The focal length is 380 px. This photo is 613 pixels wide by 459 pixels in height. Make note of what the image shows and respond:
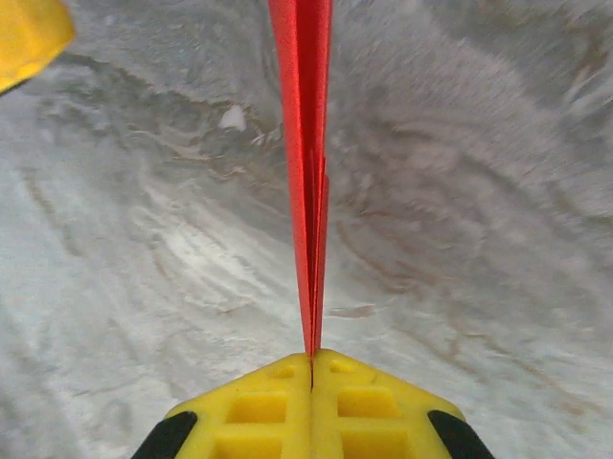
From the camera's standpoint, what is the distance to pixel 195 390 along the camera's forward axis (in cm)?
23.1

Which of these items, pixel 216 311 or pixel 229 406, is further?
pixel 216 311

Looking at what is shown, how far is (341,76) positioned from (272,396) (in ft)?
0.65

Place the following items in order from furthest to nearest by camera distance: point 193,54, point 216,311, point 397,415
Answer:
point 193,54 > point 216,311 > point 397,415

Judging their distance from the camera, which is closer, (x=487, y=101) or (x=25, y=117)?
(x=487, y=101)

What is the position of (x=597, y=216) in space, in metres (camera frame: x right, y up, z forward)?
(0.127, 0.006, 0.162)

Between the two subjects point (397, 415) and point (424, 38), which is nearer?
point (397, 415)

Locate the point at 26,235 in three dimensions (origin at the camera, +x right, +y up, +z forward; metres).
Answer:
(-0.246, -0.005, 0.323)

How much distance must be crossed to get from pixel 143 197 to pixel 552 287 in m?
0.26

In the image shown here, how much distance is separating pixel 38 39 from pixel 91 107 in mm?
170

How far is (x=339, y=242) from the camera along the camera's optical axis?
20.7cm

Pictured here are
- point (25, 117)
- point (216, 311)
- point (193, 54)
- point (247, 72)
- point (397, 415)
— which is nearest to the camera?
point (397, 415)

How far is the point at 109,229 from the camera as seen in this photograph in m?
0.28

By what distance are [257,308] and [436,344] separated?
101 mm

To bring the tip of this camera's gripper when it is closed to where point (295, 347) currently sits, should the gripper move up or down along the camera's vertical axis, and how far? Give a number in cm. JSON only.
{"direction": "down", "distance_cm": 3.0}

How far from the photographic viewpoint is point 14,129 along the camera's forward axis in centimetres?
35.7

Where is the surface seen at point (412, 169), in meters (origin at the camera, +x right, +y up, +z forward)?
(0.055, 0.032, 0.198)

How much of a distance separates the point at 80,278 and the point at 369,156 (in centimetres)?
23.7

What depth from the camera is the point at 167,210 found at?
26.2cm

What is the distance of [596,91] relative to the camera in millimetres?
169

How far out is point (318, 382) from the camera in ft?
0.24

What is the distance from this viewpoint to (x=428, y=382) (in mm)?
179

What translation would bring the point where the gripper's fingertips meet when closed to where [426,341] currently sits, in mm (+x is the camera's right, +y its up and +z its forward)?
(57, -19, 88)

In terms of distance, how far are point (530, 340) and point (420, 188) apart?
8.6cm

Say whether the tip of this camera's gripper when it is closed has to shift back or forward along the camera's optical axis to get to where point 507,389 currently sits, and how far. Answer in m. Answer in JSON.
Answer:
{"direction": "forward", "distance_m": 0.072}

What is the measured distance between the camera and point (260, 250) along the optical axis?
0.23 meters

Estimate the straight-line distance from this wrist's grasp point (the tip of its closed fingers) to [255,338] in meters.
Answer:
0.13
